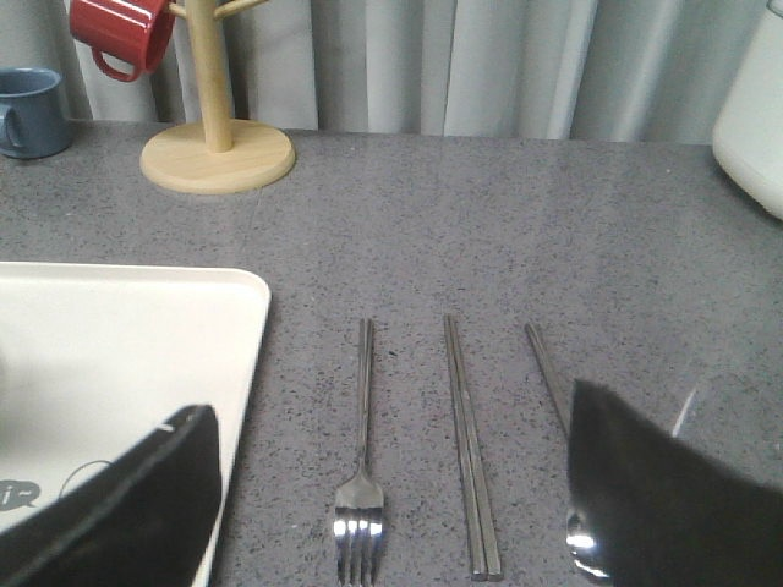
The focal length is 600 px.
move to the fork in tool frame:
left 19 mm / down 147 mm / forward 138 mm
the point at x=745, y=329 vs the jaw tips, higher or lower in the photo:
higher
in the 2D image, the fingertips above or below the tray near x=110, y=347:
below
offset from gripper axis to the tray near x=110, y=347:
left 184 mm / down 109 mm
